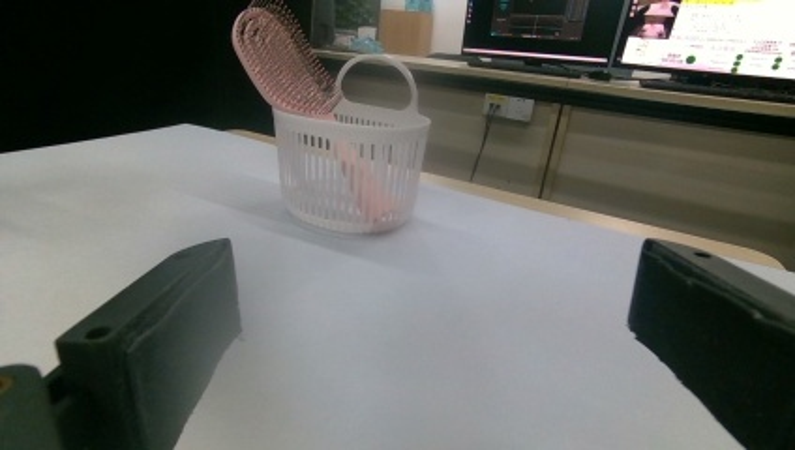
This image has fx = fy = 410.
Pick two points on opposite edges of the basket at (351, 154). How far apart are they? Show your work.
Actual span ≈ 12.3 cm
Edge pixels: (278, 143), (424, 143)
Span in pixels = 424 - 278 = 146 px
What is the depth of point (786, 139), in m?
1.162
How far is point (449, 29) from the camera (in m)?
2.701
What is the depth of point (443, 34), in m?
2.728
